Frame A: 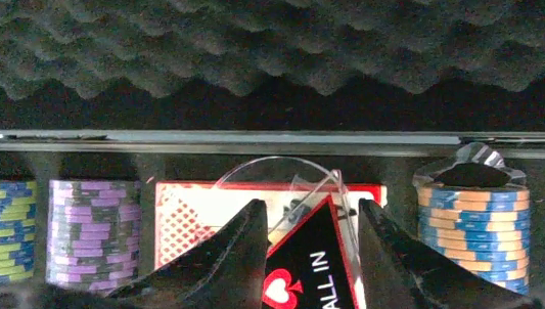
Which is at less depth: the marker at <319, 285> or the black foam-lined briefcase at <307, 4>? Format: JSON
{"value": "black foam-lined briefcase"}
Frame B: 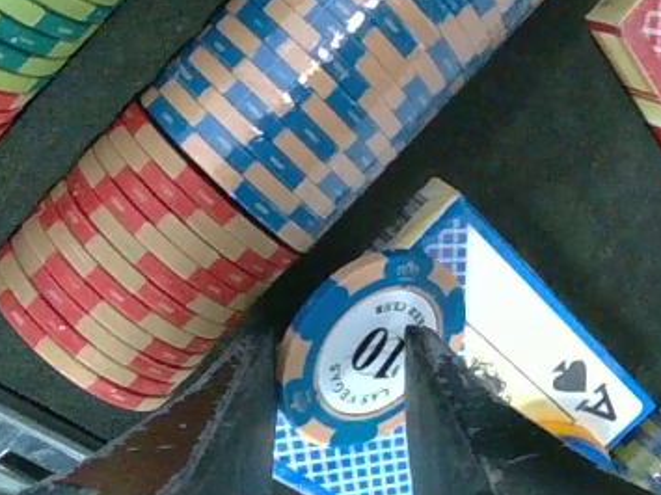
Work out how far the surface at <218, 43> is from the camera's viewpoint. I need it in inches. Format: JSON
{"value_in": 4.8}
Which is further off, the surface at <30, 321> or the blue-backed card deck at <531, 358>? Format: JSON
{"value": "blue-backed card deck at <531, 358>"}
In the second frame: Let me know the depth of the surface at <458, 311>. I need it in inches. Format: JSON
{"value_in": 6.2}
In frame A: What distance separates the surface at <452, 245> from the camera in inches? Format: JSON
{"value_in": 5.7}
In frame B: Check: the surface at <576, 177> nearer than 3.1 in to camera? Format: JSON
{"value": false}
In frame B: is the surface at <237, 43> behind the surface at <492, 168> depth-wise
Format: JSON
{"value": false}
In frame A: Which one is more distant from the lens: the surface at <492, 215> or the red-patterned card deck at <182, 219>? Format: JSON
{"value": "red-patterned card deck at <182, 219>"}
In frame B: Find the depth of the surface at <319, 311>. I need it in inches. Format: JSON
{"value_in": 5.7}
